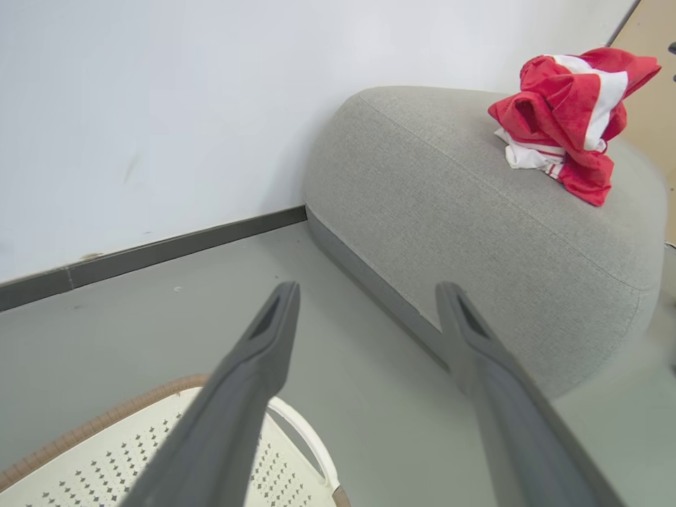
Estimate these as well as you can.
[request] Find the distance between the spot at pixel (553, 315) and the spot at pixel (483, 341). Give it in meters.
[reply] Roughly 0.386 meters
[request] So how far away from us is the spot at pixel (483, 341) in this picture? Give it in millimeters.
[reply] Roughly 75 millimeters
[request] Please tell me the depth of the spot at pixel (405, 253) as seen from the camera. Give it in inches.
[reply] Roughly 20.0 inches
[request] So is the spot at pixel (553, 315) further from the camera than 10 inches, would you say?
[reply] Yes
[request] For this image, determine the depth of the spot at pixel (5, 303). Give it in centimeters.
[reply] Roughly 46.8 centimeters
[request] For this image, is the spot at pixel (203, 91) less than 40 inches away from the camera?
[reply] Yes
